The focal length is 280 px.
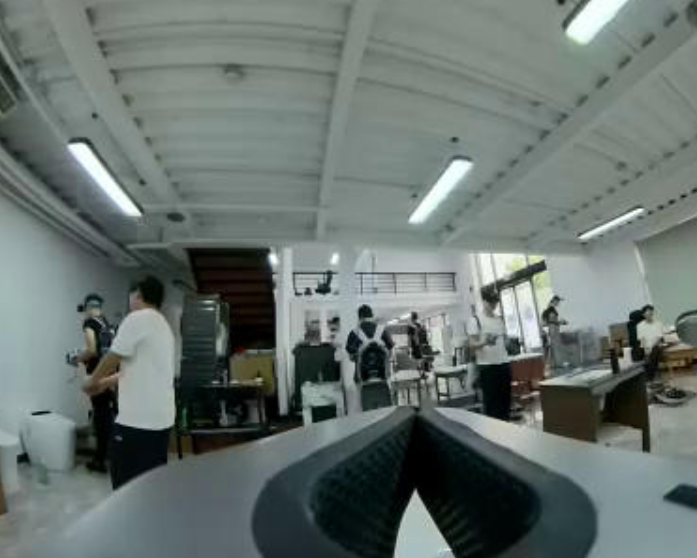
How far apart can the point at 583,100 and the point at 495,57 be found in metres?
0.895

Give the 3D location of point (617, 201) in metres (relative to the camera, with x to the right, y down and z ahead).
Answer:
(3.657, -1.081, 2.764)

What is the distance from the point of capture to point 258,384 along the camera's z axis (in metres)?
2.978

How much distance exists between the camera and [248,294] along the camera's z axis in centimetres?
442.7

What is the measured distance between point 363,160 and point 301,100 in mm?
848

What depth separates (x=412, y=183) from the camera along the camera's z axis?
2848 mm

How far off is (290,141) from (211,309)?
2.416m

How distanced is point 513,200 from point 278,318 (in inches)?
134.34

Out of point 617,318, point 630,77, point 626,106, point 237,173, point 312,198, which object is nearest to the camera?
point 630,77

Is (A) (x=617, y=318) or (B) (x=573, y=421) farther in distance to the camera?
(A) (x=617, y=318)

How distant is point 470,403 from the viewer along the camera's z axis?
3494 millimetres

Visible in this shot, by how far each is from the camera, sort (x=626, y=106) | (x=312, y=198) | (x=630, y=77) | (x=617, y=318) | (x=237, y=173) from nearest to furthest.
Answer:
(x=630, y=77) < (x=626, y=106) < (x=237, y=173) < (x=312, y=198) < (x=617, y=318)

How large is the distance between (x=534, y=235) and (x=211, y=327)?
505.1 cm

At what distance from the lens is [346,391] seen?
3349 millimetres

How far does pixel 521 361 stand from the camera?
3.438 m

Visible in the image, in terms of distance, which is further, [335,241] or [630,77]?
[335,241]

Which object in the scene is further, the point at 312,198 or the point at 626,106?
the point at 312,198

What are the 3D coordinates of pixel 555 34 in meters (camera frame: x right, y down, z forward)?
(1.136, -1.467, 1.056)

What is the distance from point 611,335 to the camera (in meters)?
3.769

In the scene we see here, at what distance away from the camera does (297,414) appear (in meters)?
3.419

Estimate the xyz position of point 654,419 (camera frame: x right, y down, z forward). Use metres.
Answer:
(2.811, 1.425, 1.579)

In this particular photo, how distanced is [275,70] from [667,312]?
6472mm

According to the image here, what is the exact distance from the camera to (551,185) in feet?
8.821
